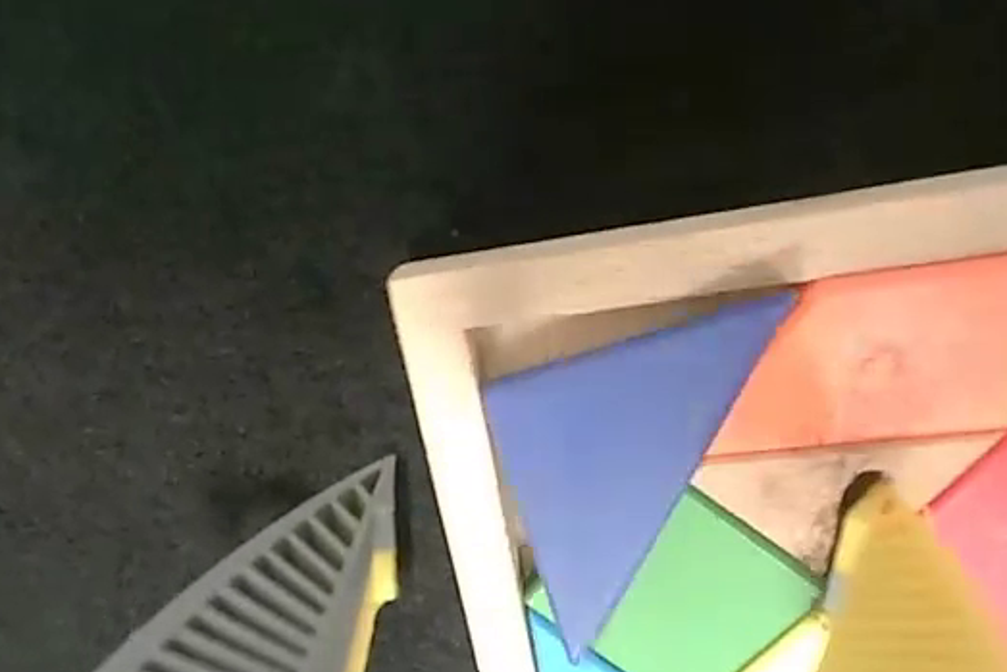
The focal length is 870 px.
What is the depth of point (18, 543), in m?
0.16
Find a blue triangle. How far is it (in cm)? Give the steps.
Location: (607, 430)
Endpoints: (515, 375), (688, 477)
Span in the image = sqrt((688 - 515)^2 + (477 - 375)^2) = 201 px
Real span: about 2.9 cm
Depth = focal length * real span / span in the image = 870 * 2.9 / 201 = 12.6 cm
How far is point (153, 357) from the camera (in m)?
0.14
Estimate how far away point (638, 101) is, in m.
0.12
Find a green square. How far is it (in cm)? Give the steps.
Location: (713, 594)
Endpoints: (641, 567), (759, 650)
Span in the image = sqrt((759 - 641)^2 + (650 - 567)^2) = 144 px
Real span: about 2.3 cm
Depth = focal length * real span / span in the image = 870 * 2.3 / 144 = 13.9 cm
